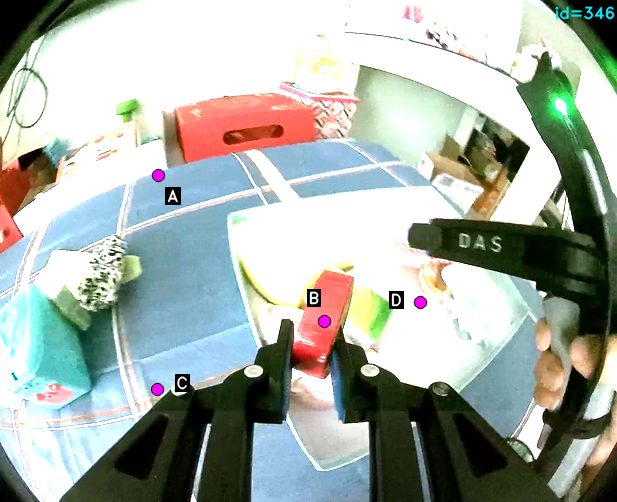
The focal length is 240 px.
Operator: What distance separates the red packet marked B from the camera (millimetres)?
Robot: Approx. 92 mm.
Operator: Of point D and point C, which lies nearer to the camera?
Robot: Point C.
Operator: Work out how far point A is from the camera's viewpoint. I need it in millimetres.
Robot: Approx. 320 mm.
